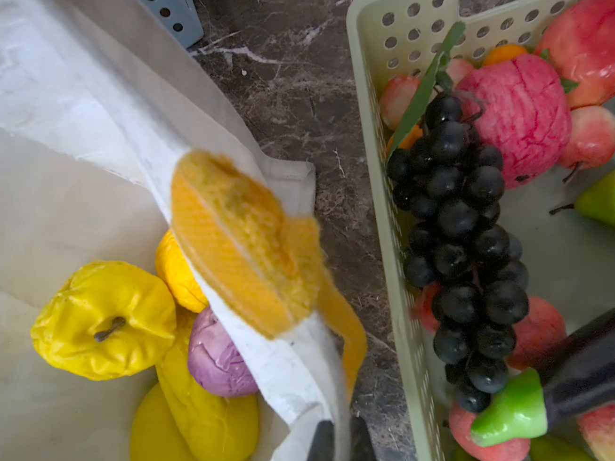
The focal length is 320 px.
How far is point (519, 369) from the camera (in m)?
0.17
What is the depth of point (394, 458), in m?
0.21
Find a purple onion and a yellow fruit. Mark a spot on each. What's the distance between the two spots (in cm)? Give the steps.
Purple onion: at (218, 369), depth ≈ 17.5 cm
Yellow fruit: at (109, 292), depth ≈ 18.0 cm
Offset across the image ≈ 7.5 cm
Depth offset = 18.0 − 17.5 = 0.5 cm
Distance = √(offset across the image² + depth offset²) = √(7.5² + 0.5²) = 7.5 cm
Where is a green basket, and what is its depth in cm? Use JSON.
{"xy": [608, 263], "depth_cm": 20.3}
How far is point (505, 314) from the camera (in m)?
0.14
